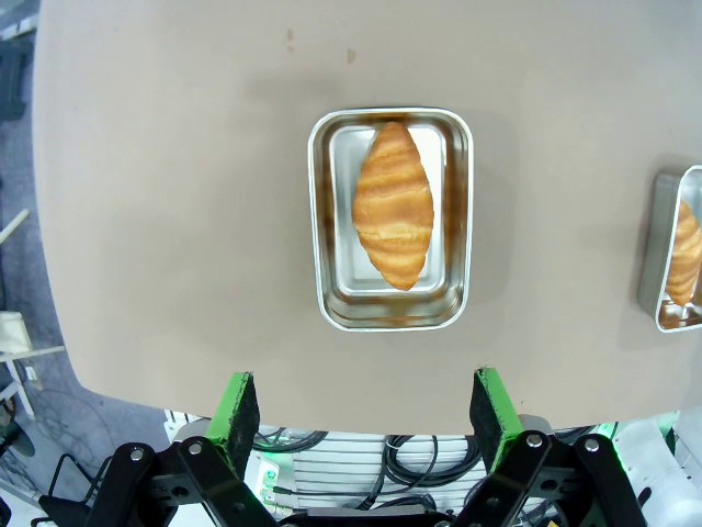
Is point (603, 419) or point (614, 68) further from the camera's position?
point (603, 419)

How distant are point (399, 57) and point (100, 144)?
31.2 centimetres

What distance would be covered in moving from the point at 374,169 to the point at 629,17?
325 millimetres

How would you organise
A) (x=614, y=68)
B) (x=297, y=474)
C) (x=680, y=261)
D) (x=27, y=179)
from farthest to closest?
(x=27, y=179), (x=297, y=474), (x=680, y=261), (x=614, y=68)

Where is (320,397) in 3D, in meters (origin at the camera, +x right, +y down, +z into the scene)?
(-0.034, 0.147, 0.437)

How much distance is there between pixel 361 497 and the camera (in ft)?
2.26

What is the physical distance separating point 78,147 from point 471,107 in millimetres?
403

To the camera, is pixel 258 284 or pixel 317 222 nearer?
pixel 317 222

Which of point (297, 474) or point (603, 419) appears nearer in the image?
point (603, 419)

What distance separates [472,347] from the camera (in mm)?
407

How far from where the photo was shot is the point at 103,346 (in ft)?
1.41

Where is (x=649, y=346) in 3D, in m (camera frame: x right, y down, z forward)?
(0.387, 0.100, 0.403)

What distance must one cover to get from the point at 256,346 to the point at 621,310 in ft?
1.38

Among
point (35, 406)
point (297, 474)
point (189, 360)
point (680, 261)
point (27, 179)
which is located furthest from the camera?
point (35, 406)

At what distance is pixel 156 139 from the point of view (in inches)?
13.51

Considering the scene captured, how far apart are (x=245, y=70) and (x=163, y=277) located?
0.743 feet

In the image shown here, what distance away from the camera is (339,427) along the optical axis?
0.45 metres

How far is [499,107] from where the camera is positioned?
0.32 metres

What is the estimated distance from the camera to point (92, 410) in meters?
1.62

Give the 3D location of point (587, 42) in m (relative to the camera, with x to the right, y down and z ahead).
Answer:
(0.230, -0.219, 0.291)

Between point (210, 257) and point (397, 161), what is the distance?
0.21 metres

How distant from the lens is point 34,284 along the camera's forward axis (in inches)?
54.75

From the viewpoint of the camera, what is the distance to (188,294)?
15.71 inches
